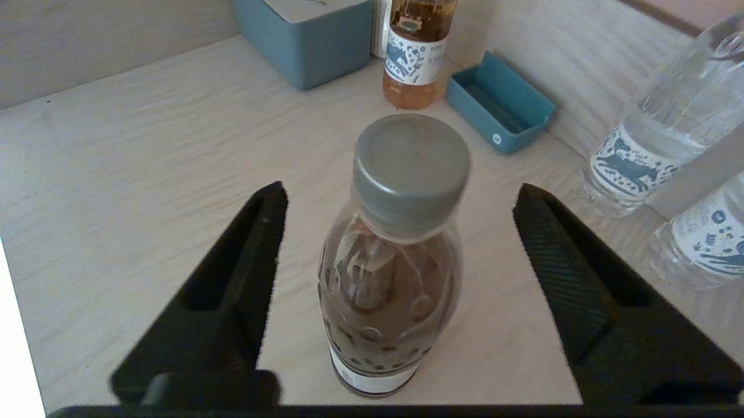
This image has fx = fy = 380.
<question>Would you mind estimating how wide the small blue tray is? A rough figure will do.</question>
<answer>8 cm.</answer>
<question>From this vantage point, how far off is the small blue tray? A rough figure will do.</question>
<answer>44 cm.</answer>
